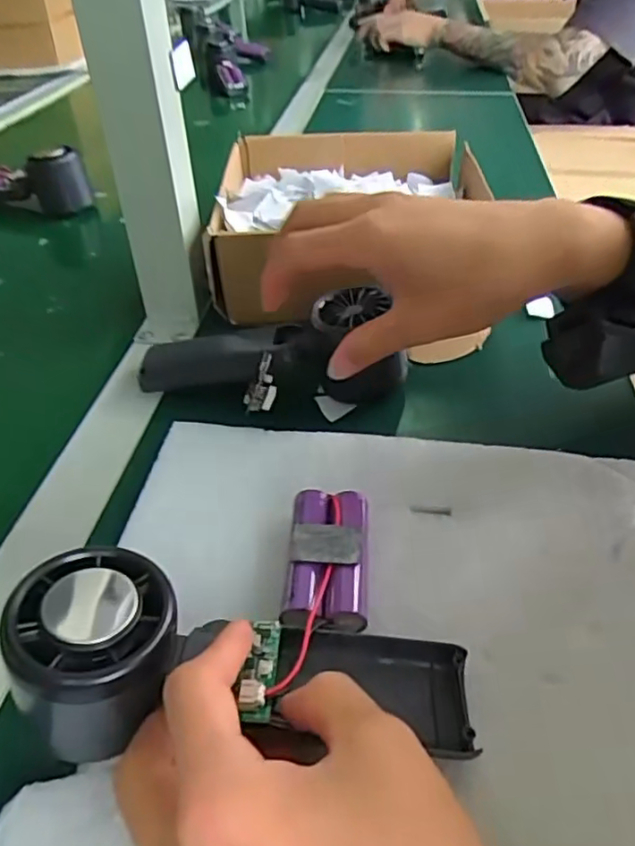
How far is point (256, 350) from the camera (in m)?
0.35
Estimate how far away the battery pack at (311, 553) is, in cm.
27.3
